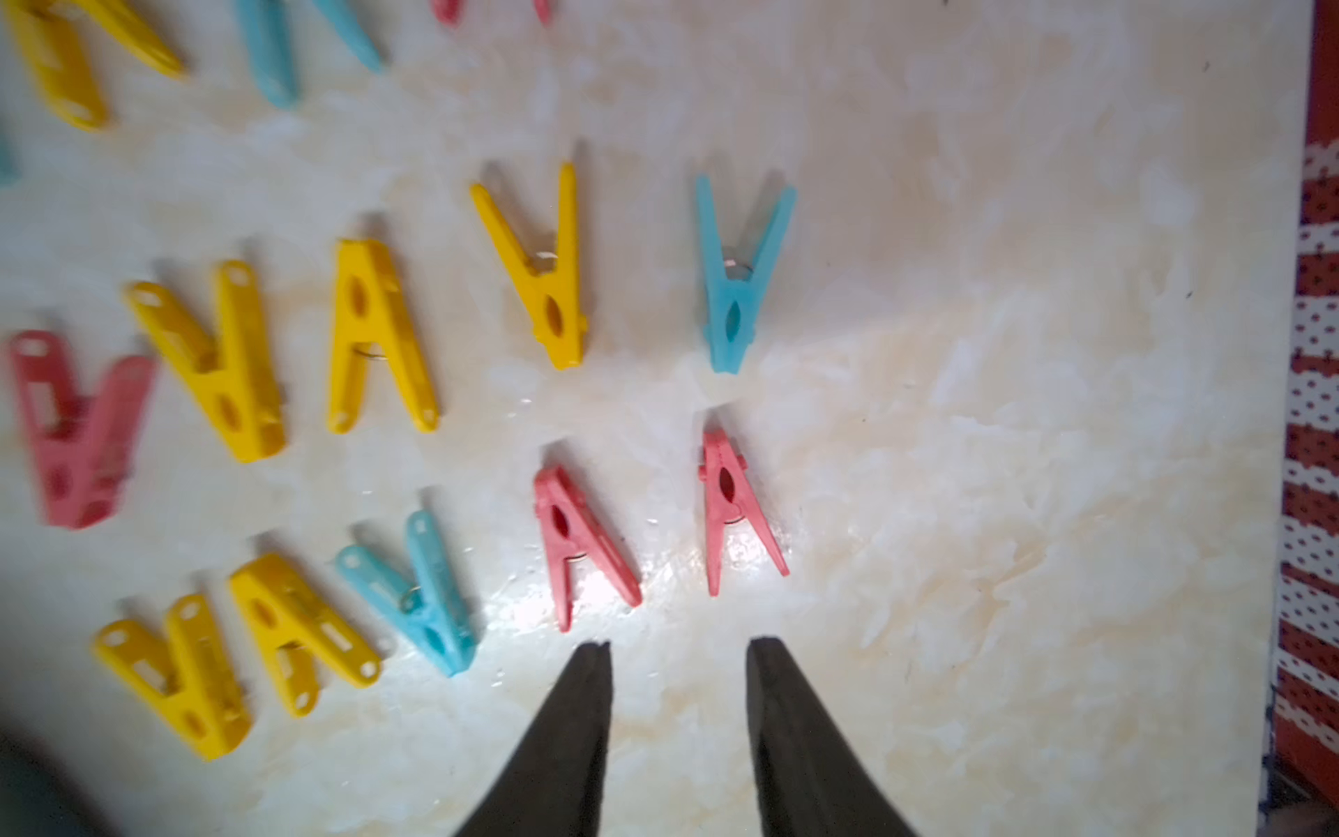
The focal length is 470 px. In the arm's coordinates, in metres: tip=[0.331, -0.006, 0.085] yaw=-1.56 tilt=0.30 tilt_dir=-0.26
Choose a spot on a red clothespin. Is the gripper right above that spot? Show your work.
Red clothespin: pixel (574, 533)
Spot straight below the gripper: (656, 521)
Gap right in the picture: about -0.028 m
Gap up in the picture: about 0.001 m
Picture right, in the arm's axes = (cos(yaw), sin(yaw)) = (cos(-1.56), sin(-1.56)) = (0.011, -1.000)
Picture up, in the arm's axes = (-sin(yaw), cos(yaw)) = (1.000, 0.011)
Move = gap right * picture right + gap up * picture up = -0.028 * (0.011, -1.000) + 0.001 * (1.000, 0.011) = (0.001, 0.028) m
Target = tip + move = (0.331, -0.006) + (0.001, 0.028) = (0.332, 0.022) m
Length of the move = sqrt(0.001^2 + 0.028^2) = 0.028 m
Lined up (within 0.02 m)? 0.028 >= 0.02, so no
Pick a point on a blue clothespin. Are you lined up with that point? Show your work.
Blue clothespin: pixel (425, 612)
Spot straight below the gripper: (656, 521)
Gap right in the picture: about -0.079 m
Gap up in the picture: about -0.025 m
Picture right, in the arm's axes = (cos(yaw), sin(yaw)) = (cos(-1.56), sin(-1.56)) = (0.011, -1.000)
Picture up, in the arm's axes = (-sin(yaw), cos(yaw)) = (1.000, 0.011)
Move = gap right * picture right + gap up * picture up = -0.079 * (0.011, -1.000) + (-0.025) * (1.000, 0.011) = (-0.026, 0.079) m
Target = tip + move = (0.331, -0.006) + (-0.026, 0.079) = (0.305, 0.073) m
Length of the move = sqrt((-0.026)^2 + 0.079^2) = 0.083 m
Lined up (within 0.02 m)? 0.083 >= 0.02, so no
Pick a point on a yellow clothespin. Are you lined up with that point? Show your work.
Yellow clothespin: pixel (551, 291)
Spot straight below the gripper: (656, 521)
Gap right in the picture: about -0.031 m
Gap up in the picture: about 0.075 m
Picture right, in the arm's axes = (cos(yaw), sin(yaw)) = (cos(-1.56), sin(-1.56)) = (0.011, -1.000)
Picture up, in the arm's axes = (-sin(yaw), cos(yaw)) = (1.000, 0.011)
Move = gap right * picture right + gap up * picture up = -0.031 * (0.011, -1.000) + 0.075 * (1.000, 0.011) = (0.075, 0.032) m
Target = tip + move = (0.331, -0.006) + (0.075, 0.032) = (0.406, 0.026) m
Length of the move = sqrt(0.075^2 + 0.032^2) = 0.082 m
Lined up (within 0.02 m)? 0.082 >= 0.02, so no
